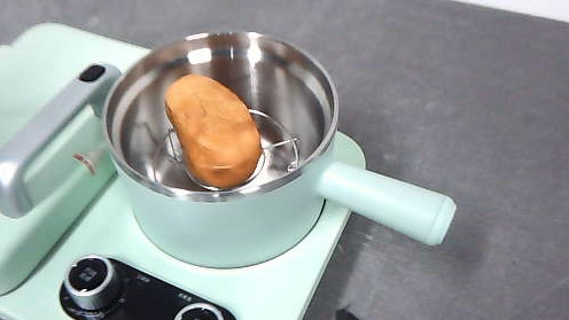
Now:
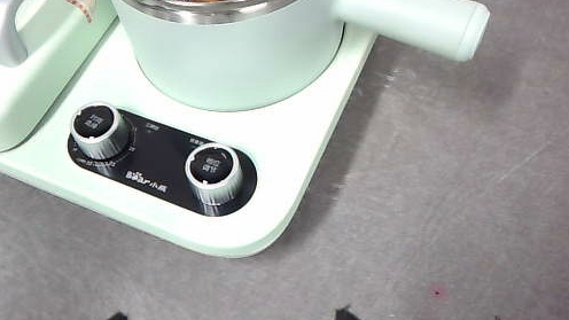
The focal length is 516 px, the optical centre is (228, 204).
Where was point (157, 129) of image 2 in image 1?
[148, 281]
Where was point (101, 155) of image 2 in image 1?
[91, 306]
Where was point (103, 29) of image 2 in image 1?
[105, 180]
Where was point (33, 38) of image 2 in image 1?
[39, 190]
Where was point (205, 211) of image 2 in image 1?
out of view
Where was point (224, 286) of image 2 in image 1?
out of view
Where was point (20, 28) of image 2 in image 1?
[27, 179]
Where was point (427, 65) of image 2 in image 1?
hidden
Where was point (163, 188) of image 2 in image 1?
out of view
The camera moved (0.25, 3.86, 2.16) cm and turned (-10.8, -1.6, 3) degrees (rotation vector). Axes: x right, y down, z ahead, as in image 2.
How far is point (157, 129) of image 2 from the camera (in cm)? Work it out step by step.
In image 1: (148, 281)
Lens distortion: small
Without the rotation = (148, 281) rotated by (10.8, 1.6, -3) degrees = (165, 187)
Parallax in y = 187 - 129 = 58 px
Pixels from centre = 187 - 204 = -17 px
Depth = (focal length * move down - pixels from centre * move ahead) / parallax = (516 * 3.86 - (-17) * 2.16) / 58 = (1991.76 - (-36.72)) / 58 = 2028.48 / 58 = 35.0 cm
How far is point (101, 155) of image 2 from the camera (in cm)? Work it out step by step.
In image 1: (91, 306)
Lens distortion: small
Without the rotation = (91, 306) rotated by (10.8, 1.6, -3) degrees = (112, 214)
Parallax in y = 214 - 155 = 59 px
Pixels from centre = 214 - 204 = 10 px
Depth = (focal length * move down - pixels from centre * move ahead) / parallax = (516 * 3.86 - 10 * 2.16) / 59 = (1991.76 - 21.6) / 59 = 1970.16 / 59 = 33.4 cm
